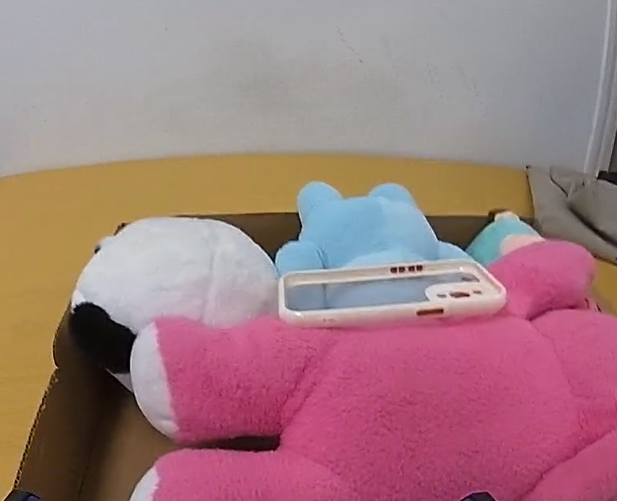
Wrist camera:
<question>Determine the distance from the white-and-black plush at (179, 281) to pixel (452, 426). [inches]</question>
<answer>7.3 inches</answer>
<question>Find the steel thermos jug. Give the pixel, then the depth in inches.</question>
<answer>No steel thermos jug in this image</answer>
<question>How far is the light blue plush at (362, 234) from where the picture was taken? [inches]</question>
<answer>15.7 inches</answer>
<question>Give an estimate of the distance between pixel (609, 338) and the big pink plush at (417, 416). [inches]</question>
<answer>5.8 inches</answer>
